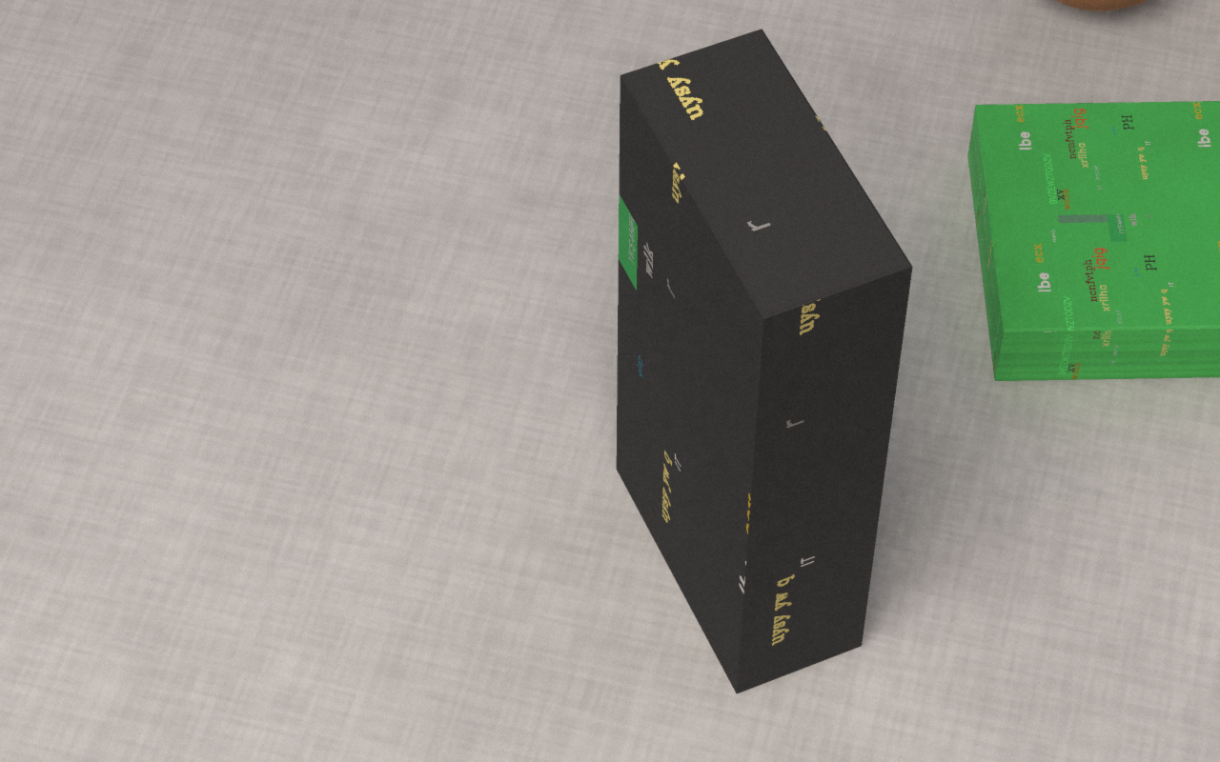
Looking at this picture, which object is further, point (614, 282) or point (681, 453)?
point (614, 282)

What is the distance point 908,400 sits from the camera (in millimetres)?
921

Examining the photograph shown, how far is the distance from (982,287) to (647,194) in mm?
200

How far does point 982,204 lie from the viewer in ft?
3.101

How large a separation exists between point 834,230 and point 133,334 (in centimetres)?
28.2

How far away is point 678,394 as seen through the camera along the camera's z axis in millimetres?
813

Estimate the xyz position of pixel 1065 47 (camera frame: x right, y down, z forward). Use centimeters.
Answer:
(14.9, -10.9, 100.5)

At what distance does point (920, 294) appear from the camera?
3.100 feet

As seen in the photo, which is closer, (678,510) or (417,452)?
(678,510)

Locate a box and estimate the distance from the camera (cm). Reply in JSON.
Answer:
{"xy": [753, 354], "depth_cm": 73.8}

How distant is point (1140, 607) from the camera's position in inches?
34.59

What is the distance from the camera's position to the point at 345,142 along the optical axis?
980mm

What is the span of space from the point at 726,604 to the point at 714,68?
0.157 m

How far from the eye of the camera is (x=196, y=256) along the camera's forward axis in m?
0.953

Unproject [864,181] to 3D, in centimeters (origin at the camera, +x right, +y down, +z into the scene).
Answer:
(8.1, -6.3, 97.1)

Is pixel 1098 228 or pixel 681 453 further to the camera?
pixel 1098 228

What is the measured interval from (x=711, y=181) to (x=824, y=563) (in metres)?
0.130

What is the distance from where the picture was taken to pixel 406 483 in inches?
35.55
